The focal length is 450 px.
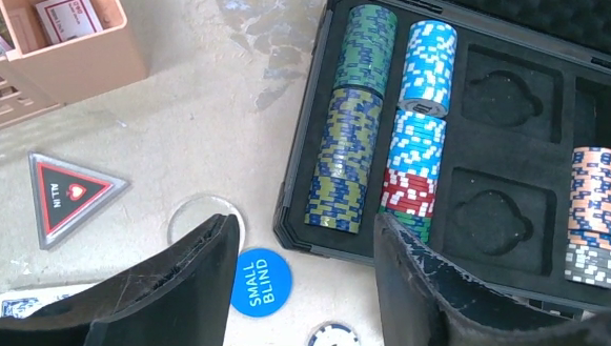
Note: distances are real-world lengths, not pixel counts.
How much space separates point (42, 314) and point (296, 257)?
0.292 m

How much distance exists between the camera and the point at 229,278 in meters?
0.137

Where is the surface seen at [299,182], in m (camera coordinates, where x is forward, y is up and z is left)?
(0.318, -0.006, 0.004)

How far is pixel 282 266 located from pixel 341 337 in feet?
0.233

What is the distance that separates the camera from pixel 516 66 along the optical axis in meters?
0.378

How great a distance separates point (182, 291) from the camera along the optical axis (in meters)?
0.092

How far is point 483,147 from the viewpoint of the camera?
0.346 meters

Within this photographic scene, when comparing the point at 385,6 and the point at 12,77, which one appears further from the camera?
the point at 385,6

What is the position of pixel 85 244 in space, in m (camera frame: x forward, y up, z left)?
(0.337, -0.051, 0.159)

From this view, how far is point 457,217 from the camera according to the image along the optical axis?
35.2cm

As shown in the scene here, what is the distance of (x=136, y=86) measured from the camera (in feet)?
1.186

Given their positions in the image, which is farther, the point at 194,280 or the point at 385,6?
the point at 385,6

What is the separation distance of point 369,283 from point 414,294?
0.964 feet

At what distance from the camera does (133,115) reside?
357mm

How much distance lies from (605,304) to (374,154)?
0.700ft

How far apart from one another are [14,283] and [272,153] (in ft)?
0.667

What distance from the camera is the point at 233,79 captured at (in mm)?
376

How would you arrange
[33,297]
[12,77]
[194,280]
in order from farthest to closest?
[33,297] → [12,77] → [194,280]

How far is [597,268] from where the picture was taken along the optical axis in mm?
328

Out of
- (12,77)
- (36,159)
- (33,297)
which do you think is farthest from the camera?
(36,159)

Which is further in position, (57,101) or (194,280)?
(57,101)

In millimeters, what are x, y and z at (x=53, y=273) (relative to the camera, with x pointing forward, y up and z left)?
(330, -71, 178)

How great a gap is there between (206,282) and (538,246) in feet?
1.055
